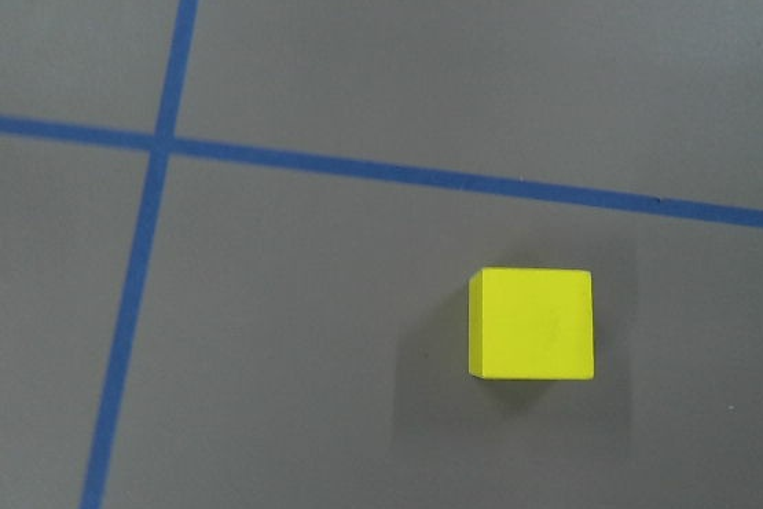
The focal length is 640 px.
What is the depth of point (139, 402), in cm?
33.2
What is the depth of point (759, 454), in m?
0.342
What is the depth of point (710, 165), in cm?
36.5
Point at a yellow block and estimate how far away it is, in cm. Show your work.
Position in the image: (529, 312)
Opposite edges: (531, 268), (531, 378)
Size in the image = 378 - 268 = 110 px
True size: about 4.9 cm
Depth = focal length * true size / size in the image = 640 * 4.9 / 110 = 28.5 cm
